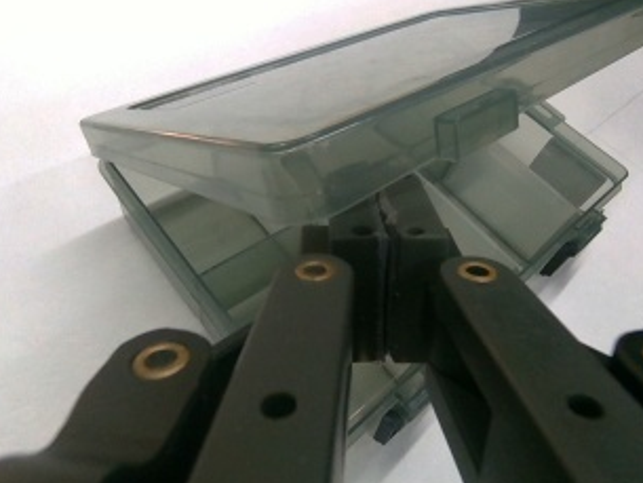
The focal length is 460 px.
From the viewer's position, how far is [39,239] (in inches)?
7.34

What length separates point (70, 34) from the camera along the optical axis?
0.260 meters

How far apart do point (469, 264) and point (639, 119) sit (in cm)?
33.2

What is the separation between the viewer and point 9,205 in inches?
7.58

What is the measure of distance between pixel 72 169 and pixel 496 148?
0.192 m

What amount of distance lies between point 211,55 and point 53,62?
0.083m

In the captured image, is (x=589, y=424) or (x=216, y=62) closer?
(x=589, y=424)

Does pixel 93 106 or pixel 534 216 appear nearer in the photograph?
pixel 534 216

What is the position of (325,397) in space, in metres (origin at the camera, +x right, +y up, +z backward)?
(0.001, -0.019, -0.055)

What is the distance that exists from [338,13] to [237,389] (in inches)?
12.88

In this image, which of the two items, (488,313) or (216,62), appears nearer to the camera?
(488,313)

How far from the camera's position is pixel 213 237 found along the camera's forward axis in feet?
0.655

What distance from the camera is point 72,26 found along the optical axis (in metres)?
0.265

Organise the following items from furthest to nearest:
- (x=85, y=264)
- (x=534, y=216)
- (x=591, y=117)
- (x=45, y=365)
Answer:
(x=591, y=117), (x=534, y=216), (x=85, y=264), (x=45, y=365)

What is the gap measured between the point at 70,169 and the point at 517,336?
0.677 feet

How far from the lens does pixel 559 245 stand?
0.619ft

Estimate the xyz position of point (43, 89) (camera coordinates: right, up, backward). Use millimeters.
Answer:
(-139, 76, -233)

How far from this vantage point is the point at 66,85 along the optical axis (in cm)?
23.7

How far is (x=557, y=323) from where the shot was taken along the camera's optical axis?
0.215 ft

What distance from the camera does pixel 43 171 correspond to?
20.5 cm

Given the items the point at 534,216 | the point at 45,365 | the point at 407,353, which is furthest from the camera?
the point at 534,216

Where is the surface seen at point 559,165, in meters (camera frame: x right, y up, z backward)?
(0.124, 0.040, -0.233)

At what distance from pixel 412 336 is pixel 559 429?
0.044 meters
